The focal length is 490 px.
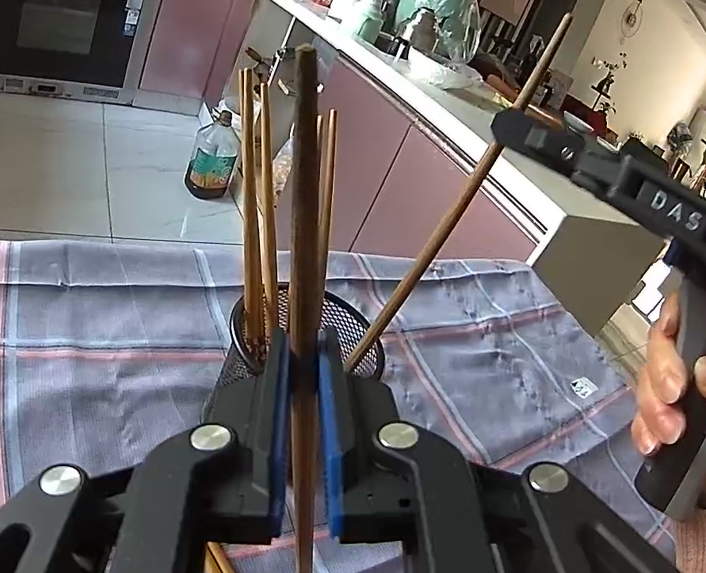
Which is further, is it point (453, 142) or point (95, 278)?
point (453, 142)

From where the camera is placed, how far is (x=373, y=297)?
47.9 centimetres

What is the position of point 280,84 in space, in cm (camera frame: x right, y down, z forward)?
(-25.4, -72.0, 162.3)

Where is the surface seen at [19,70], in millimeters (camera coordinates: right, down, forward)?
(-1520, -953, 1683)

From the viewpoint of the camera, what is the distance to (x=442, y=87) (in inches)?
42.08

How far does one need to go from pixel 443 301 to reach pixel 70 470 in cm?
48.9

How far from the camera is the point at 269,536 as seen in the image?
0.242ft

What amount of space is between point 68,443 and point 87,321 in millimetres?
101

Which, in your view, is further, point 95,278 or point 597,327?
point 597,327

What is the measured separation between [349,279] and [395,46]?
1027mm

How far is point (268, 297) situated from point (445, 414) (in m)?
0.220

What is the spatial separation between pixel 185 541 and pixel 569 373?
55.2cm

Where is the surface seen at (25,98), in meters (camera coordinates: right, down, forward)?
(-1.505, -0.831, 1.756)

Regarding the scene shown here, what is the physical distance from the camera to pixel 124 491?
7.3cm

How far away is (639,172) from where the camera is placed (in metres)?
0.155

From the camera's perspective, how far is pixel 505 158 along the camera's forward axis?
80.3 centimetres

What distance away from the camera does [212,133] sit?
1663 mm

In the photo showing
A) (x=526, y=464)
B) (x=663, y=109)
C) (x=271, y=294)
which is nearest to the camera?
(x=271, y=294)

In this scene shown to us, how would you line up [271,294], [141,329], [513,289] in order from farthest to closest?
[513,289]
[141,329]
[271,294]

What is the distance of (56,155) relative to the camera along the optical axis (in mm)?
1584

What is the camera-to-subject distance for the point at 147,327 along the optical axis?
33.8 centimetres

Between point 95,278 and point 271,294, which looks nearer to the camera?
point 271,294

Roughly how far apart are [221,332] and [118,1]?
2.048 m
